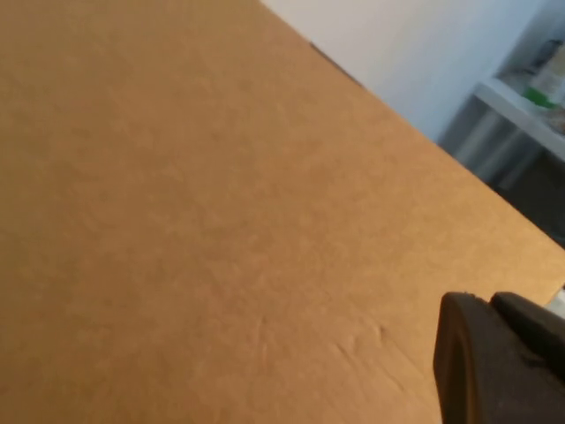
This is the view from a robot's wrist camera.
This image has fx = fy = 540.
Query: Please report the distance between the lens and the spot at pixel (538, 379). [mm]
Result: 84 millimeters.
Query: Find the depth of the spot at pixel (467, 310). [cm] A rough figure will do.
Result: 11 centimeters.
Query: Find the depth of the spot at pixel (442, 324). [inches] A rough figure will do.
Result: 4 inches.
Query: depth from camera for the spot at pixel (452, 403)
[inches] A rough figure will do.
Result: 4 inches.
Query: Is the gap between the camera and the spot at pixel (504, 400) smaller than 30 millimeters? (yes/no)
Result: No.
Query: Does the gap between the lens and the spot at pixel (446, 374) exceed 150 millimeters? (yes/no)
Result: No.
